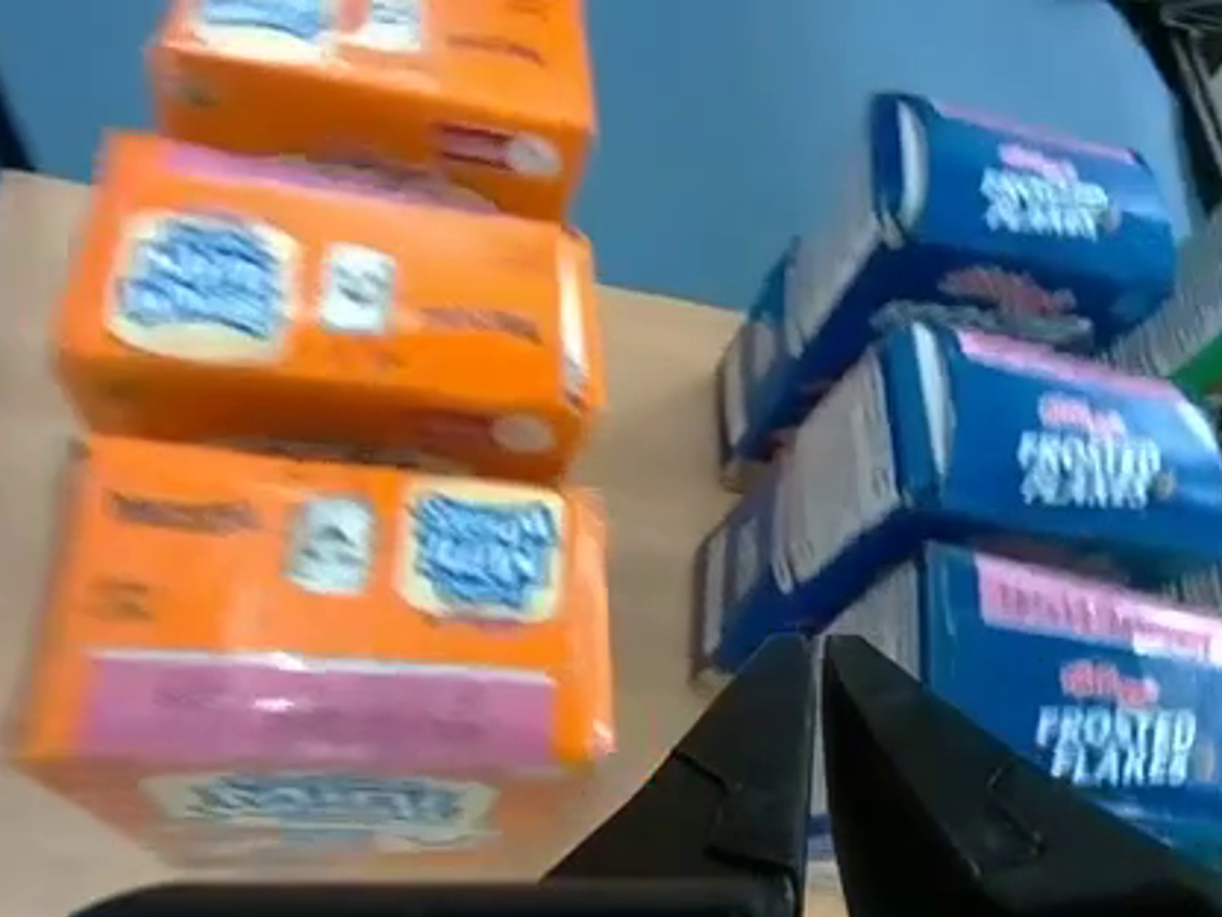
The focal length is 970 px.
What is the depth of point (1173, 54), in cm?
57.5
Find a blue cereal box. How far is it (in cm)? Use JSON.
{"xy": [988, 442], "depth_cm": 16.8}
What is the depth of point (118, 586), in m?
0.12
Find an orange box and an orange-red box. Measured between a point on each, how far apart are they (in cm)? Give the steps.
Orange box: pixel (321, 695), depth ≈ 11.8 cm
Orange-red box: pixel (301, 310), depth ≈ 13.5 cm
Offset across the image ≈ 5.2 cm
Depth offset = 13.5 - 11.8 = 1.7 cm
Total distance = √(offset across the image² + depth offset²) = √(5.2² + 1.7²) = 5.5 cm
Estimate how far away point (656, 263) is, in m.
0.38
